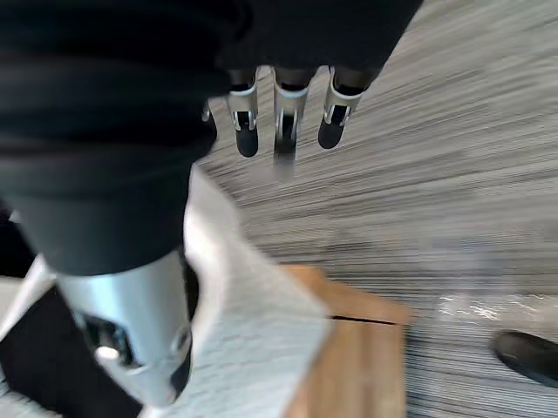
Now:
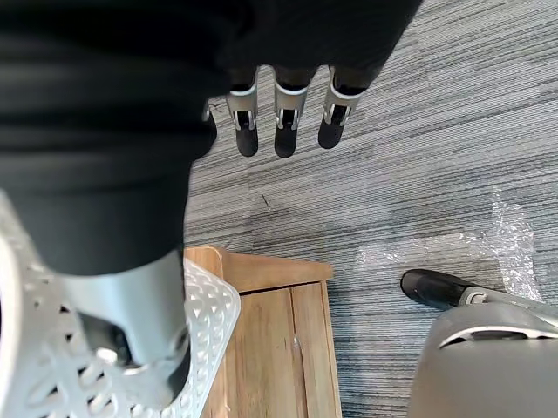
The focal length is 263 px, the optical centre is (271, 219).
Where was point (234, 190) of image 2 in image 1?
[314, 219]
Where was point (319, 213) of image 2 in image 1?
[402, 252]
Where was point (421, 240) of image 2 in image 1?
[521, 298]
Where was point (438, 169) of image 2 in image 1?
[551, 220]
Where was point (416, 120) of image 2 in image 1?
[526, 166]
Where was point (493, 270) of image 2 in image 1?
out of view
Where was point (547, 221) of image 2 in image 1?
out of view
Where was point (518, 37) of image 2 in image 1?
out of view
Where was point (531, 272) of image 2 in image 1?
out of view
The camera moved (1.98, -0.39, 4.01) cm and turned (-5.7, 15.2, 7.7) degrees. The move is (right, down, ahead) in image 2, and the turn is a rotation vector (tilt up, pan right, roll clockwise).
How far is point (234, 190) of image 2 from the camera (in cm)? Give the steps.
In image 1: (314, 219)
Lens distortion: small
Without the rotation = (314, 219) rotated by (5.7, -15.2, -7.7) degrees = (242, 192)
Shift in x = 242 - 234 = 8 px, too small to triangulate
Estimated depth ≈ 80.0 cm
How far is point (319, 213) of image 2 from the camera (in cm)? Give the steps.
In image 1: (402, 252)
Lens distortion: small
Without the rotation = (402, 252) rotated by (5.7, -15.2, -7.7) degrees = (324, 212)
Shift in x = 324 - 319 = 5 px, too small to triangulate
Estimated depth ≈ 67.8 cm
